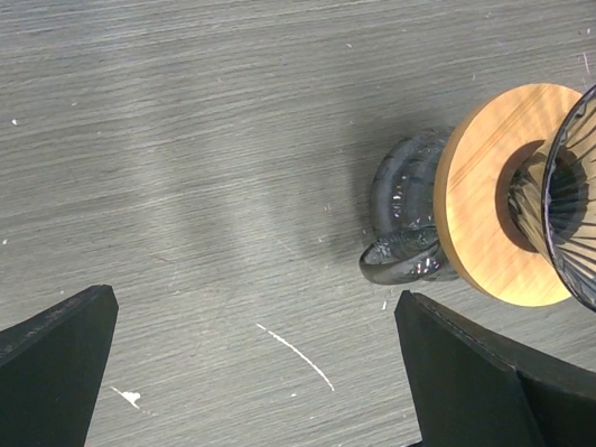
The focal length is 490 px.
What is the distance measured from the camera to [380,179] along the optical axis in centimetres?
33.6

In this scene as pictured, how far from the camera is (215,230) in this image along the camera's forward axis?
32.2 centimetres

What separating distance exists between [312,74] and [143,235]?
15.8cm

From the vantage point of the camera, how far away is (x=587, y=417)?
0.065 metres

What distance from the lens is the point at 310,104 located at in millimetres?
339

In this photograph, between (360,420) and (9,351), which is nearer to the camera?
(9,351)

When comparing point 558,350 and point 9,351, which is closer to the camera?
point 9,351

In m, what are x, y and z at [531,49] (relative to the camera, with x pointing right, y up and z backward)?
(0.180, 0.135, -0.394)

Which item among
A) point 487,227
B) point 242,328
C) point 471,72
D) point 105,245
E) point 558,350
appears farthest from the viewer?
point 558,350

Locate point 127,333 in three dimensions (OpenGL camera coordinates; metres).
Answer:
(-0.112, -0.072, -0.307)

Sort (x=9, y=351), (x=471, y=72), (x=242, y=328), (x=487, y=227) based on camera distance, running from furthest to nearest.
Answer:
(x=471, y=72) > (x=242, y=328) > (x=487, y=227) > (x=9, y=351)

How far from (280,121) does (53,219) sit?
6.33 inches

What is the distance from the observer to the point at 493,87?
15.14 inches

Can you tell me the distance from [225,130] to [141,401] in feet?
0.621

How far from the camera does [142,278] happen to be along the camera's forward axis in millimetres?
309

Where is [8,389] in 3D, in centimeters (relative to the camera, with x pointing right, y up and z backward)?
(-5.2, -3.0, -8.2)

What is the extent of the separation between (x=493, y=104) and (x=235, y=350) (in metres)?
0.218

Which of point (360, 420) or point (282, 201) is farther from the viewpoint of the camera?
point (360, 420)

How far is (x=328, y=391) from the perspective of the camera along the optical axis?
0.353 m

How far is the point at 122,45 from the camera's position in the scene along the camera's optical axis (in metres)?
0.299

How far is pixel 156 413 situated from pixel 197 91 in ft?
0.711

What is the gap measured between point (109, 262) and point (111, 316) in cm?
17.2

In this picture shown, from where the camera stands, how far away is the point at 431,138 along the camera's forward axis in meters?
0.335
